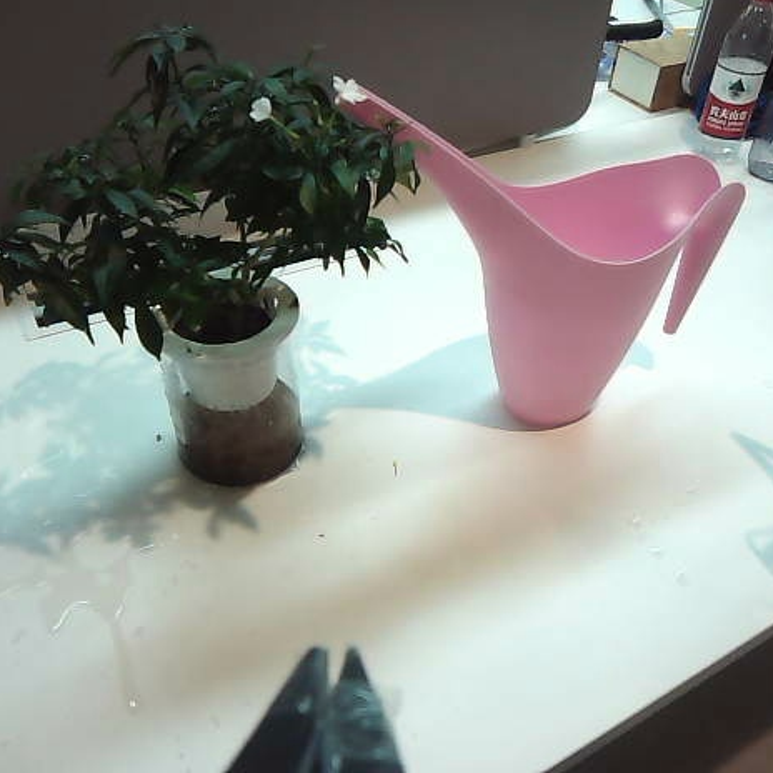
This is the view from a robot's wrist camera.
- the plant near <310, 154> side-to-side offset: Left: 4.5 cm
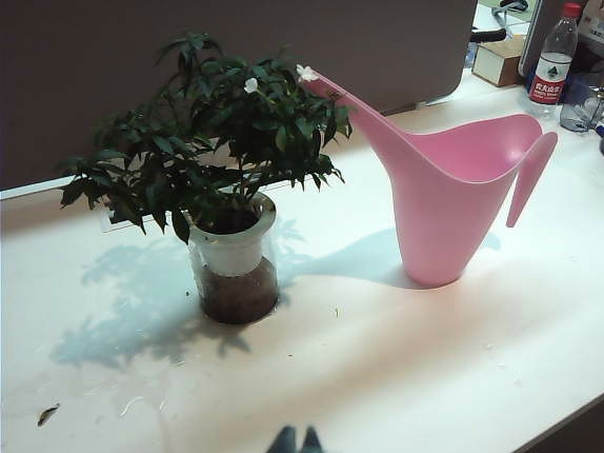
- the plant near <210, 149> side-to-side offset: Left: 11.8 cm
